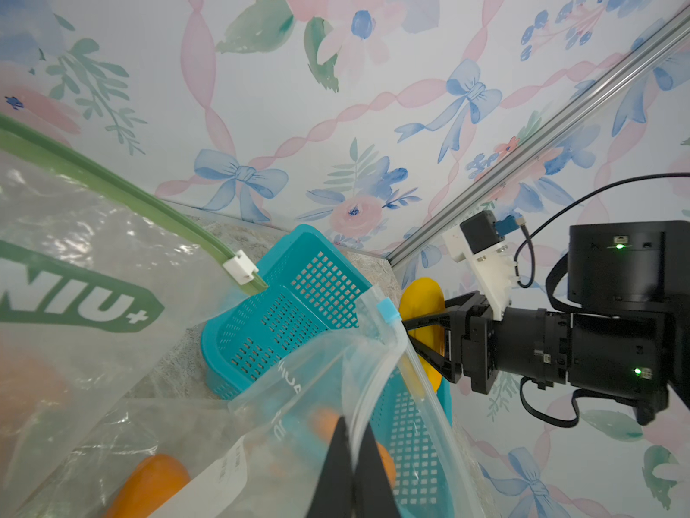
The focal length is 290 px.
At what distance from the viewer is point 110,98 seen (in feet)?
1.076

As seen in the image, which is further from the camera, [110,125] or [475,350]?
[110,125]

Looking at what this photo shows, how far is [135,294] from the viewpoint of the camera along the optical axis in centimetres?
13.2

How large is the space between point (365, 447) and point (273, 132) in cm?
43.1

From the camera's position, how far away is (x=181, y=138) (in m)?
0.390

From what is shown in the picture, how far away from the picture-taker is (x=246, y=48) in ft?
1.103

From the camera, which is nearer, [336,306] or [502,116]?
[336,306]

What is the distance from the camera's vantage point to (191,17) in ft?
0.983

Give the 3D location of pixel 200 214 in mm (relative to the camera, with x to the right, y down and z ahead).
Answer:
(-229, -65, 469)

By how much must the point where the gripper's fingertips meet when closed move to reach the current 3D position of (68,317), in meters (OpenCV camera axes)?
(-0.115, -0.030, 0.026)

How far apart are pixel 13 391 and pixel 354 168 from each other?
490 mm

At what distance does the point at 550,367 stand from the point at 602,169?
542mm

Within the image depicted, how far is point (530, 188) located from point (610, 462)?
1.696 feet

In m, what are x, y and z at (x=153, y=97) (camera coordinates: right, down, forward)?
(-0.220, -0.174, 0.343)

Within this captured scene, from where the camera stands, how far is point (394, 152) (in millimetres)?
541

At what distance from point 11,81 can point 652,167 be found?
91.0cm

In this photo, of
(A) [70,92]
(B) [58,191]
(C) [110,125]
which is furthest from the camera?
(C) [110,125]

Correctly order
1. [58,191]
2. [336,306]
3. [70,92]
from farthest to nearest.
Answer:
[336,306] → [70,92] → [58,191]

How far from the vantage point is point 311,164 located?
0.498 m

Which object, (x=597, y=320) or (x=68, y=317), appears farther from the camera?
(x=597, y=320)

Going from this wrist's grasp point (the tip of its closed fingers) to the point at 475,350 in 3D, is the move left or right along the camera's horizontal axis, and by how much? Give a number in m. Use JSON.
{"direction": "right", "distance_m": 0.108}

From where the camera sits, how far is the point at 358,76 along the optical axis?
1.332 feet

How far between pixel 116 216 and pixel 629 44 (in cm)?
81.6

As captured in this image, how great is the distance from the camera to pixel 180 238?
0.133m

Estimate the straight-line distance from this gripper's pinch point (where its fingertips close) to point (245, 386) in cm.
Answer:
19.5

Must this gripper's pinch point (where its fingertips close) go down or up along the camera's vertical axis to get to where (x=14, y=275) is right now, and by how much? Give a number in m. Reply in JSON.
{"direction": "up", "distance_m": 0.047}

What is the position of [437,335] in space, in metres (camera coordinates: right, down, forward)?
(0.090, 0.071, 0.279)
